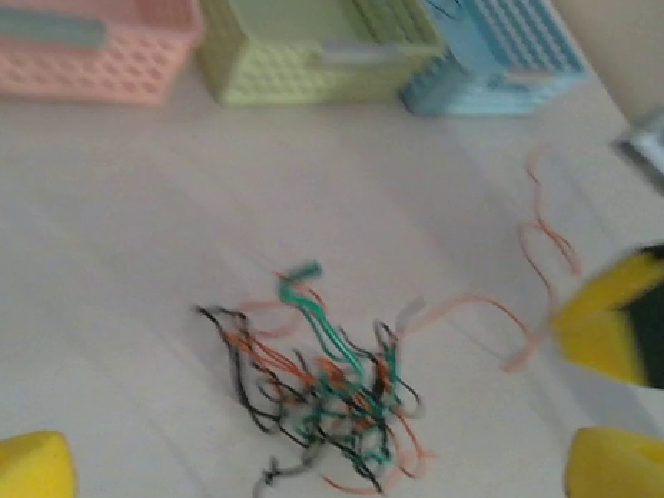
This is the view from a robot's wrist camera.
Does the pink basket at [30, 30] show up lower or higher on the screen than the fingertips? higher
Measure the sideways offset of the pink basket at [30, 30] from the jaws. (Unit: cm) left: 16.3 cm
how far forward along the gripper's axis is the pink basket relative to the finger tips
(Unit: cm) 27.0 cm
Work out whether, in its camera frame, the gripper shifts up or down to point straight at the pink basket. up
